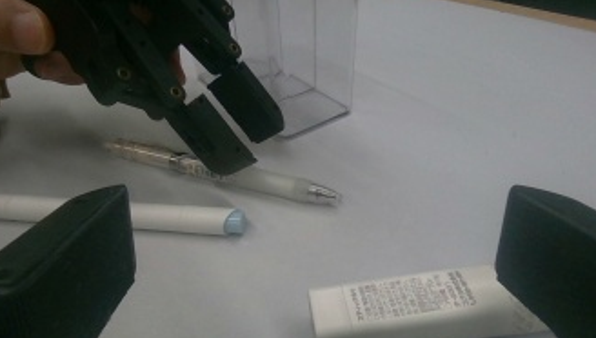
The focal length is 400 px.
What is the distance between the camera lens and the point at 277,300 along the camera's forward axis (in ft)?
0.508

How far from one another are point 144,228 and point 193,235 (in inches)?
0.95

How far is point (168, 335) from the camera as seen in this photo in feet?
0.470

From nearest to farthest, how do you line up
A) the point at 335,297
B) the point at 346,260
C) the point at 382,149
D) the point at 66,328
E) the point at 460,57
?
the point at 66,328 < the point at 335,297 < the point at 346,260 < the point at 382,149 < the point at 460,57

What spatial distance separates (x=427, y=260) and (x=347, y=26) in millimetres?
135

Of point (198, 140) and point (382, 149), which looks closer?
point (198, 140)

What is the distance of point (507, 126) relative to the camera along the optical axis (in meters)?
0.251

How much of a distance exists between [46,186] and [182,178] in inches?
3.10

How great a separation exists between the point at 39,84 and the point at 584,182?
1.274 feet

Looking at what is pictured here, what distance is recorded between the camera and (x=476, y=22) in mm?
399

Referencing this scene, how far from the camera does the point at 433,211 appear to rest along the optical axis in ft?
0.632

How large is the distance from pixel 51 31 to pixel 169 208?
0.291 feet

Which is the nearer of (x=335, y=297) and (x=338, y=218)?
(x=335, y=297)

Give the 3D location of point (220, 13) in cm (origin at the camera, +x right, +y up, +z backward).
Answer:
(-4.0, 8.0, -20.3)

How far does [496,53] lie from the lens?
33.8cm

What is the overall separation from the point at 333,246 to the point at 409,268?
0.108 ft

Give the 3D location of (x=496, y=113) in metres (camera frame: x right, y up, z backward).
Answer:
(0.128, 0.036, -0.264)

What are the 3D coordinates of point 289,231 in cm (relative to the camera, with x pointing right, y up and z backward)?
(-0.4, -2.9, -18.4)

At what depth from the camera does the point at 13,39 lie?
15.6 cm

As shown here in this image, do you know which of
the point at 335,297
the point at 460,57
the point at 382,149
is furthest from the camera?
the point at 460,57

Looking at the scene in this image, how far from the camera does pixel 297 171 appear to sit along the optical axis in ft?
0.718

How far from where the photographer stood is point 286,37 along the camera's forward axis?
0.206 m

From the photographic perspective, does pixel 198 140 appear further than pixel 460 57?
No
